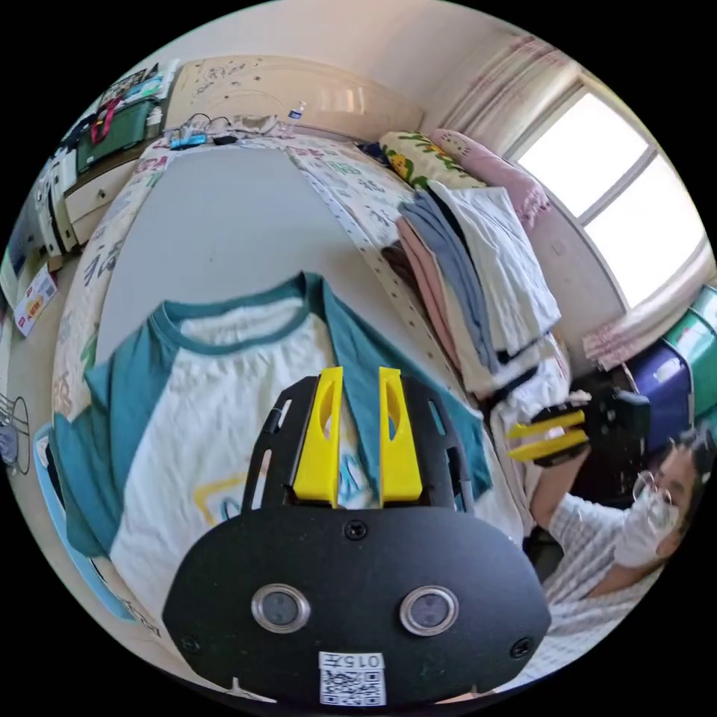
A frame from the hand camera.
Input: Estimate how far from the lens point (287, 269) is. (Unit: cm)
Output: 26.9 cm
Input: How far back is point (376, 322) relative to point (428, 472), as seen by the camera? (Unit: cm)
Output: 22.9 cm
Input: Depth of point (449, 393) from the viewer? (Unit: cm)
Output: 28.2 cm
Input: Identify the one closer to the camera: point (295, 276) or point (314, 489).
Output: Point (314, 489)
